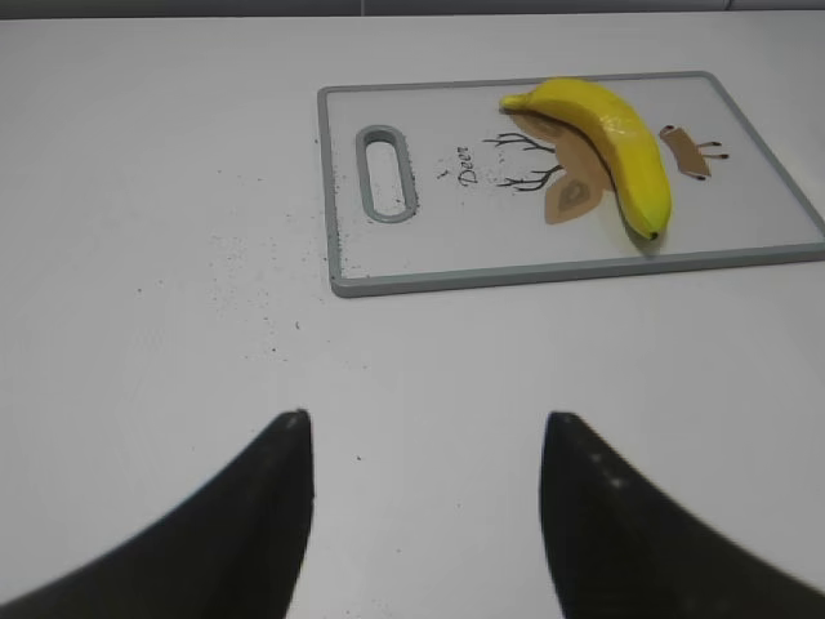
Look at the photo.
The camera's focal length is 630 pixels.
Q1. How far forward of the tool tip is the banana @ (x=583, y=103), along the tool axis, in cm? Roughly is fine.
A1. 41 cm

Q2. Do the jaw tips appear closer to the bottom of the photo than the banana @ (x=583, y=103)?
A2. yes

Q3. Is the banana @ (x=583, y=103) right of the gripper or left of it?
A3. right

